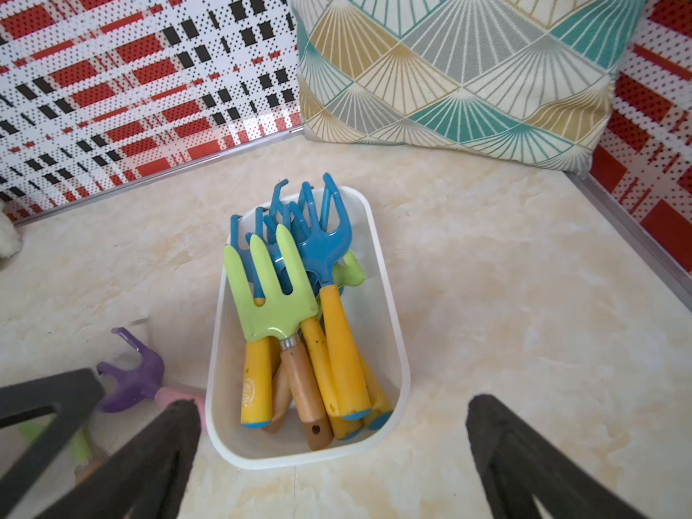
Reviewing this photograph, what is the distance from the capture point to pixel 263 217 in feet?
1.03

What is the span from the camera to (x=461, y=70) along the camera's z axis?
0.960 ft

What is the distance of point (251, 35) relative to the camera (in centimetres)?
45.7

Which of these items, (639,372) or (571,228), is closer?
(639,372)

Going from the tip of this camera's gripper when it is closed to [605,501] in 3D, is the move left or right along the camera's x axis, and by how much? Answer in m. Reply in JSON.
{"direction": "right", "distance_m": 0.056}

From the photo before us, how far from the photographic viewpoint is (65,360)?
1.161ft

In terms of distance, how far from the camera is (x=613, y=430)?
23.4 cm

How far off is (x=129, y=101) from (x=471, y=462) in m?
0.68

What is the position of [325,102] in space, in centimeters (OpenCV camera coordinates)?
(-3.0, -20.8, 40.8)

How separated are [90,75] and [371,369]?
1.967 feet

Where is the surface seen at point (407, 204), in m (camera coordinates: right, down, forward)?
(0.079, -0.068, 0.387)

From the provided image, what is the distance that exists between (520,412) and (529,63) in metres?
0.29

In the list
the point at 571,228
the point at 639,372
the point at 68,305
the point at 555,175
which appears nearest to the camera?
the point at 639,372

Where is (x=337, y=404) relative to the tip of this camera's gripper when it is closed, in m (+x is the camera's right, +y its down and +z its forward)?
(-0.002, 0.057, 0.134)

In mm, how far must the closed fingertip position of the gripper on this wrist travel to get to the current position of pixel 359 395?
141

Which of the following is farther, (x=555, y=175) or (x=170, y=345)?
(x=555, y=175)

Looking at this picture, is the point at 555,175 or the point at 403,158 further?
the point at 403,158

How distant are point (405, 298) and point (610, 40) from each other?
273 millimetres

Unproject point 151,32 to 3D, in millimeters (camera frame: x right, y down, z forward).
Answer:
(-298, -323, 422)

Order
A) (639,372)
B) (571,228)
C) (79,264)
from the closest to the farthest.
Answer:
(639,372) < (571,228) < (79,264)

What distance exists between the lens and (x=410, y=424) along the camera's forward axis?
0.839ft

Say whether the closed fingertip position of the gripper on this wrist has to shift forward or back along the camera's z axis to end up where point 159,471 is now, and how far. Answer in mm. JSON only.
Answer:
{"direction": "back", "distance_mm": 20}

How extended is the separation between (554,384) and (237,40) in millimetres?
588

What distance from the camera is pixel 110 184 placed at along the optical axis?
0.59m

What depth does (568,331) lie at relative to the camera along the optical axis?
0.901 feet

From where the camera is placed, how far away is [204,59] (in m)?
0.47

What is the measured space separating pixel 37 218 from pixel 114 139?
23.0 cm
